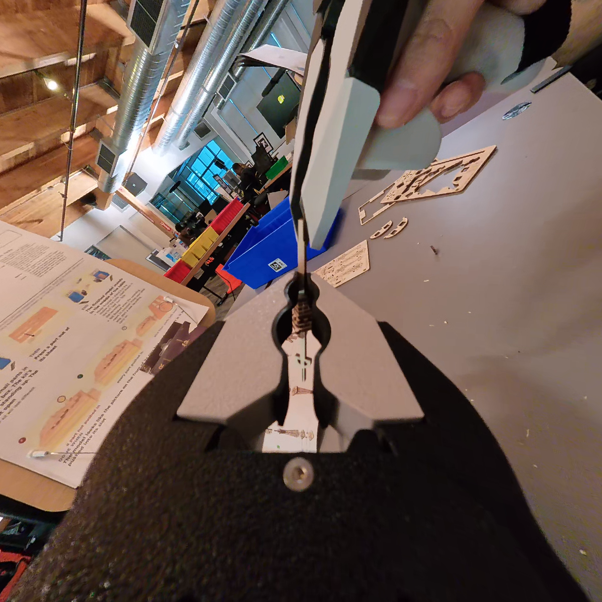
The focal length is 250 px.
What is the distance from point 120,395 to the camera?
364mm

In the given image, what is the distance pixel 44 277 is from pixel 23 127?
4.97 meters

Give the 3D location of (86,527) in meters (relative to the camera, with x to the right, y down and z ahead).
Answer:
(-0.039, 0.041, 0.046)

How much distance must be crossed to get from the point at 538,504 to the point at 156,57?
4857 millimetres

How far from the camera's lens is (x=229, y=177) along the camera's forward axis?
493.6 centimetres

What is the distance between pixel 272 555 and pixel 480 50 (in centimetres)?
19.3

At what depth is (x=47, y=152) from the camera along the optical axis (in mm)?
4400

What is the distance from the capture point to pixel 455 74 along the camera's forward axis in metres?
0.12

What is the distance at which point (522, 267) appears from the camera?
22.6cm

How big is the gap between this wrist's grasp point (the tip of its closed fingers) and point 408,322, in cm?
17.3

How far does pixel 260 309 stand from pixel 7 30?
4614mm

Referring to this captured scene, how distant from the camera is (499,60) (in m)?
0.12

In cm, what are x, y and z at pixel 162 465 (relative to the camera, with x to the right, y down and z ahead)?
(-3.0, 3.6, 5.5)

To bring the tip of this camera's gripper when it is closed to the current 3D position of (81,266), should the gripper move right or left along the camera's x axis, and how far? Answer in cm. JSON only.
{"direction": "left", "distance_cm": 38.8}

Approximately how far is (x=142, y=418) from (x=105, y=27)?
205.94 inches

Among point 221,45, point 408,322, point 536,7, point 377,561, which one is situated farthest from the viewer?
point 221,45

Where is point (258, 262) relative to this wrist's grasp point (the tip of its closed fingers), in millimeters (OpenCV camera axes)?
(-103, -79, 458)

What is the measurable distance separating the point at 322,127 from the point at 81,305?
0.49 m

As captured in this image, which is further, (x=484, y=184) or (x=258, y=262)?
(x=258, y=262)

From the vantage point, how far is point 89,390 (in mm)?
360

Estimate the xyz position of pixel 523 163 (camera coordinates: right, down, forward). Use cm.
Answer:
(27.2, -16.8, 30.9)

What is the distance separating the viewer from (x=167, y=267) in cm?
318.9

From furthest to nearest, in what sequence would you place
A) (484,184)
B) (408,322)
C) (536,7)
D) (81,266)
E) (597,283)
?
(81,266), (484,184), (408,322), (597,283), (536,7)

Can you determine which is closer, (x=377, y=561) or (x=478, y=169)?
(x=377, y=561)

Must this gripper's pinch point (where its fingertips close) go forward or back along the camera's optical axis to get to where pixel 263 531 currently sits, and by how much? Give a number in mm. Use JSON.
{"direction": "back", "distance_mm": 110}

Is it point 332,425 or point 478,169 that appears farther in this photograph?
point 478,169

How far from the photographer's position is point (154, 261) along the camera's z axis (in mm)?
3218
